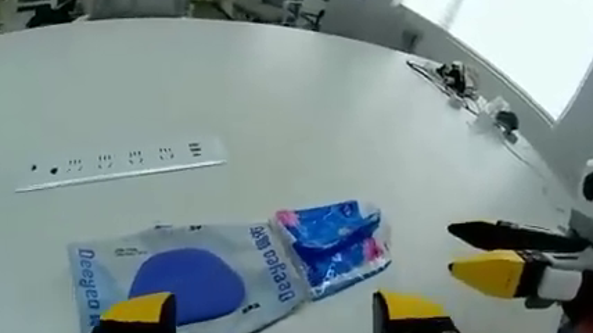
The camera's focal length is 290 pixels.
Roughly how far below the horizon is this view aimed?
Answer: roughly 40 deg
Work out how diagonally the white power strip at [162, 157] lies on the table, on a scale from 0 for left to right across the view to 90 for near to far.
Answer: roughly 30 deg
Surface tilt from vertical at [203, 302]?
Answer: roughly 86 deg
